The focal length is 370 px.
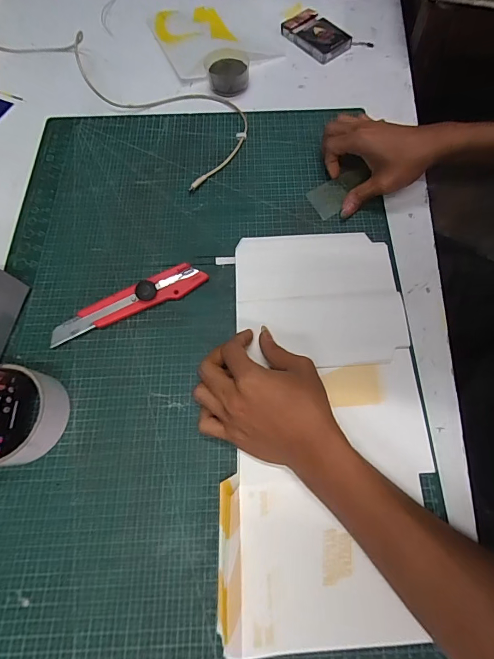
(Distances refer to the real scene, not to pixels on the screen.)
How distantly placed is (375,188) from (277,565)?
1.244 ft

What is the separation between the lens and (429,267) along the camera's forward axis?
40.1cm

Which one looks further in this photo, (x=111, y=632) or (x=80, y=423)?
(x=80, y=423)

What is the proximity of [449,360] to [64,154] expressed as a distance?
0.541m

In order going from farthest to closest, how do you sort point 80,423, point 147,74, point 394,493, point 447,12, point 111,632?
point 147,74
point 447,12
point 80,423
point 111,632
point 394,493

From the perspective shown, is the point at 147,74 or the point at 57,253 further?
the point at 147,74

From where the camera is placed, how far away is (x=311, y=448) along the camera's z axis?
302 mm

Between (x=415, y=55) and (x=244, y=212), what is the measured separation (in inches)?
14.39

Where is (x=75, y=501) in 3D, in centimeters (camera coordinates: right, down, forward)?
(-14.8, 14.6, 35.9)

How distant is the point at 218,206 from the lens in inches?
17.41

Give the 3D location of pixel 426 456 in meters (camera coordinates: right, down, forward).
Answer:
(0.166, 0.111, 0.338)

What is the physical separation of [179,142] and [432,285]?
37.4 cm

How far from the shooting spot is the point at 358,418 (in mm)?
353

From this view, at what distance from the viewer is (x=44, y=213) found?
458 millimetres

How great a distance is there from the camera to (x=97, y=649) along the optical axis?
327mm

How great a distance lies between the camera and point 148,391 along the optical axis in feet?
1.251

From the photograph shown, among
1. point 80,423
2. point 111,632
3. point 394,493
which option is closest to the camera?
point 394,493

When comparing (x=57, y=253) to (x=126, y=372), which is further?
(x=57, y=253)

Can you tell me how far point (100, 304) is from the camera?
0.397 m

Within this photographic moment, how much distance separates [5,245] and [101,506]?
31.6cm

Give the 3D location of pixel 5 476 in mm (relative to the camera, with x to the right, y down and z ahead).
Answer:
(-215, 127, 368)

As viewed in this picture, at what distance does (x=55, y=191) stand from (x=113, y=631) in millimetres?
458

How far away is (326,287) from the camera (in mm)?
393
